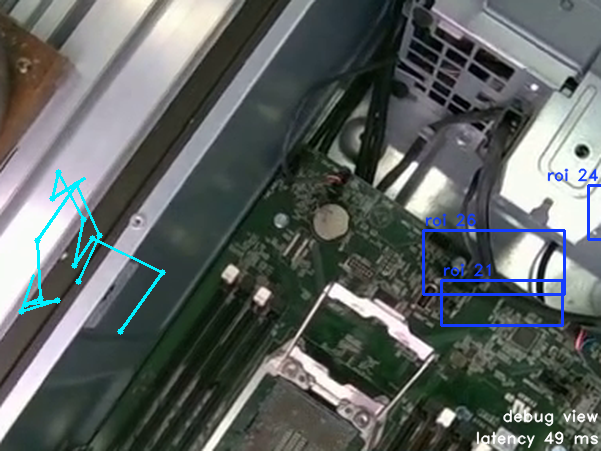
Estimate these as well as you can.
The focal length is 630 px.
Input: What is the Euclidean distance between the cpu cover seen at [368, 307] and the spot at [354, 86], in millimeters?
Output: 131 mm.
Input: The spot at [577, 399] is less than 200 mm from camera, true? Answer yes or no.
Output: No.
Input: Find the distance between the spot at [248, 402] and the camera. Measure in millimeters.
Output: 333 mm.
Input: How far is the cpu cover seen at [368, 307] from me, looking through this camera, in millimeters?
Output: 341 mm.
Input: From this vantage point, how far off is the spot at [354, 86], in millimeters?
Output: 377 mm.
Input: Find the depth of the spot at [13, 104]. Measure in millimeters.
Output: 379 mm.
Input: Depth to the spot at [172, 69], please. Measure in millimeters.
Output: 389 mm.
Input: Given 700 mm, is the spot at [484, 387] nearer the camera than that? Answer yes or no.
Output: Yes.
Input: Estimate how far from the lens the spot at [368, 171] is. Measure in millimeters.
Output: 365 mm.
